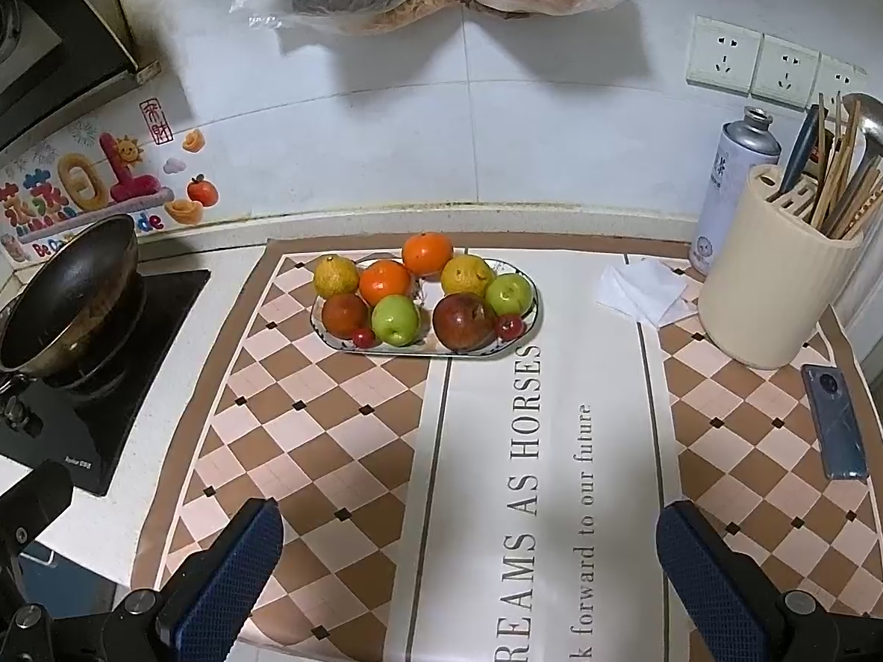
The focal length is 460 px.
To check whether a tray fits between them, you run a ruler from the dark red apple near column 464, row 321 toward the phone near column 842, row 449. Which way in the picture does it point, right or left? right
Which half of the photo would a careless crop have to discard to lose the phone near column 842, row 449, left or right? right
